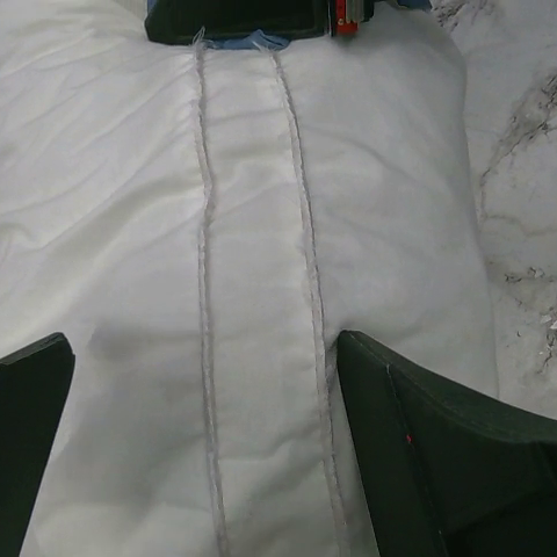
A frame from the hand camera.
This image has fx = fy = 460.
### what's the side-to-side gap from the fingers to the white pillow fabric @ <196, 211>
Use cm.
Left by 0.3 cm

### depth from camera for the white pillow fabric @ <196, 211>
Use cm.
16.0 cm

